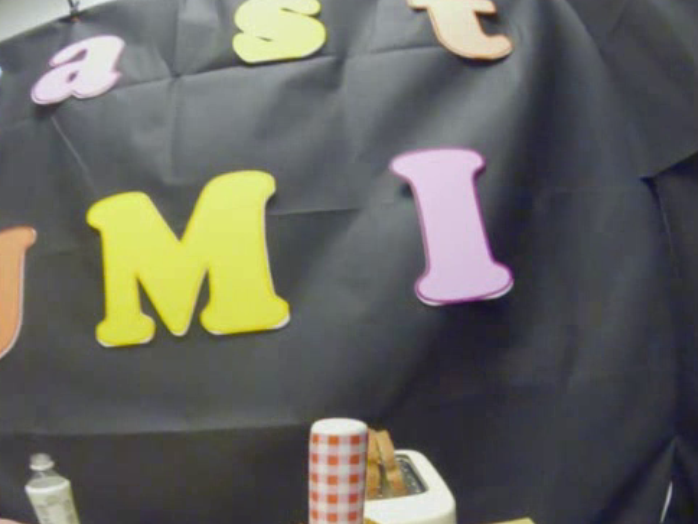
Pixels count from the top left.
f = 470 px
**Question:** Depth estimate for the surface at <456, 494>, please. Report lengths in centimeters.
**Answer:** I'd estimate 66.6 cm.

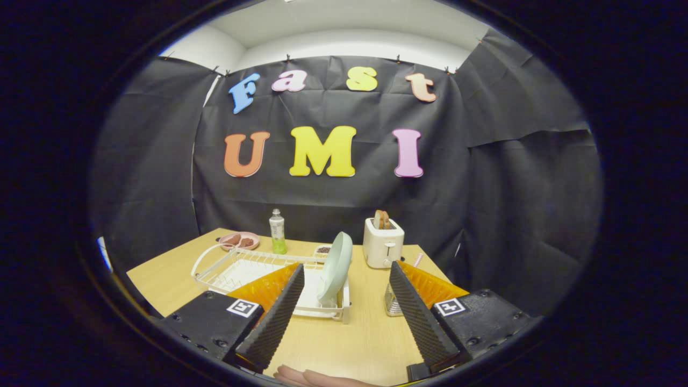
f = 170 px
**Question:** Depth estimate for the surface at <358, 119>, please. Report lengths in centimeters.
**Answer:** I'd estimate 86.8 cm.

